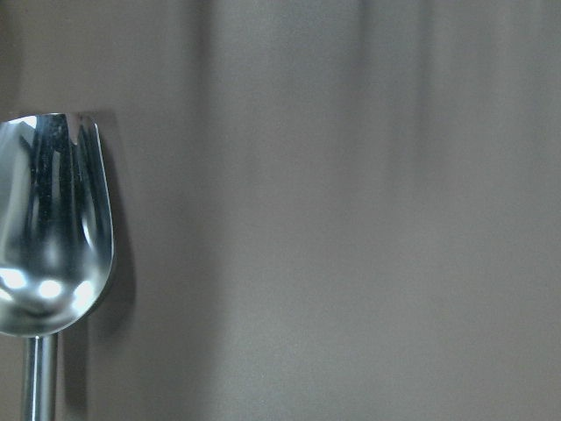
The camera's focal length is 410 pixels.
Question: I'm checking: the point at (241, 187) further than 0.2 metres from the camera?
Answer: Yes.

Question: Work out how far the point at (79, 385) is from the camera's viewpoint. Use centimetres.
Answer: 29.6 centimetres.

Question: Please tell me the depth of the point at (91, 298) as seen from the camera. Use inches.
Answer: 9.8 inches.

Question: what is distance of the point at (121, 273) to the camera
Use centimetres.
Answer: 29.1 centimetres.

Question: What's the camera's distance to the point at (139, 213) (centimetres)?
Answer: 28.9 centimetres.

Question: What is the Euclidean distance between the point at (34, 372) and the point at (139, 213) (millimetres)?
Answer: 117 millimetres.

